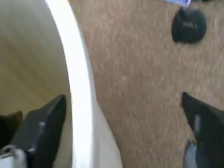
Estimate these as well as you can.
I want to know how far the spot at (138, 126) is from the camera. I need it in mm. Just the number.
347
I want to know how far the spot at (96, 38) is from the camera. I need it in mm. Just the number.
422
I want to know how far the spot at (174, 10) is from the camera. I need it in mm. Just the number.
400
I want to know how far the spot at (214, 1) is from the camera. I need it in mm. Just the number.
386
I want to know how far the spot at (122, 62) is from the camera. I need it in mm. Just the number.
392
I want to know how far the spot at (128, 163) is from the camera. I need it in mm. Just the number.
332
